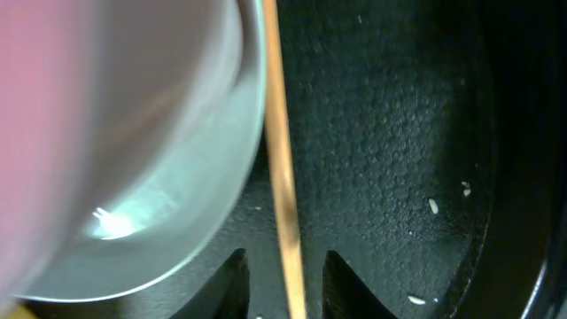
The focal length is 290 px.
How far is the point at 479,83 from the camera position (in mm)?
91

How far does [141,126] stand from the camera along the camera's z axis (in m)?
0.107

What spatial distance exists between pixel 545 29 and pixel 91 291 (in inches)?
7.02

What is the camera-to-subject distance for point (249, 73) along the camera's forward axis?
0.092 metres

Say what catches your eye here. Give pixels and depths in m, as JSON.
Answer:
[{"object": "thin wooden chopstick", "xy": [282, 159], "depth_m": 0.102}, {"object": "pale plate", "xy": [178, 195], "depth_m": 0.112}]

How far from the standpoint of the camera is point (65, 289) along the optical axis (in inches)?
4.53

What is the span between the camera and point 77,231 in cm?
12.1

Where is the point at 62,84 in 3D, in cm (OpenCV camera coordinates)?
(-8.0, -2.7, 10.4)

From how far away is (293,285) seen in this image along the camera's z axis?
12.1cm

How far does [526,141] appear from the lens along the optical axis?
8.8 cm

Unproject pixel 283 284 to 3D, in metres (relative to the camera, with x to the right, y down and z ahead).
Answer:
(0.001, 0.055, 0.125)

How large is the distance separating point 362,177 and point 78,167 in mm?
111

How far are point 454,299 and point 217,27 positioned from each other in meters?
0.135

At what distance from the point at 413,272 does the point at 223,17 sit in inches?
4.61

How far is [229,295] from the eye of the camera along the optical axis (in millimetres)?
67

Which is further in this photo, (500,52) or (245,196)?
(245,196)

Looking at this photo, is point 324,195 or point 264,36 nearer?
point 264,36
